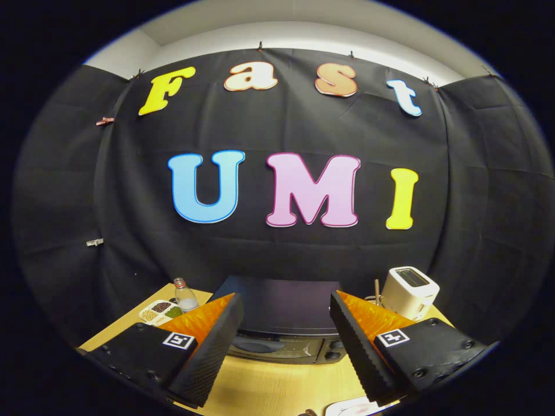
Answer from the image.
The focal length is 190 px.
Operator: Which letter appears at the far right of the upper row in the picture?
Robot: The letter at the far right of the upper row is a light blue "t".
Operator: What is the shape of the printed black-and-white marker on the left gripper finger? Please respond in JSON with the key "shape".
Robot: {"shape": "square"}
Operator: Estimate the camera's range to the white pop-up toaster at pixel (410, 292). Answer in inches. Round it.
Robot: 16 inches.
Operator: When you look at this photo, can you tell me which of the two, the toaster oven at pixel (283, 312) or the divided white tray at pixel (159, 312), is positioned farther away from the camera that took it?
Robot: The divided white tray.
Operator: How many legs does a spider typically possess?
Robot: A spider typically possesses eight legs.
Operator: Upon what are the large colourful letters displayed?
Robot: The large colourful letters are displayed on a black cloth backdrop.
